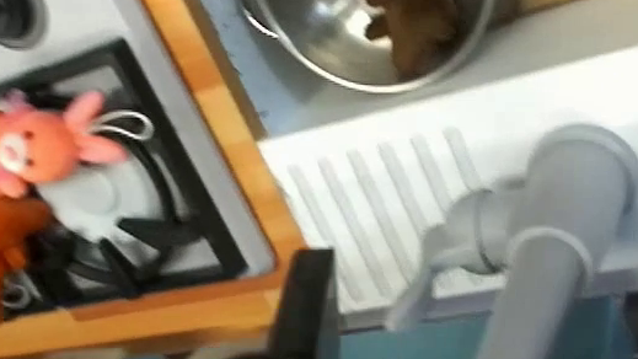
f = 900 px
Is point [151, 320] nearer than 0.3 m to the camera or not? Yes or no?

no

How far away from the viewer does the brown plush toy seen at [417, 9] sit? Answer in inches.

17.4 in

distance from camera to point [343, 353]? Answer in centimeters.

40.9 cm

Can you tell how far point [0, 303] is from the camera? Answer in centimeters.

55.8 cm

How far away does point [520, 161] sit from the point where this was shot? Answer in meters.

0.406 m

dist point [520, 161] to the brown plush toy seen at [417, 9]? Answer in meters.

0.095 m

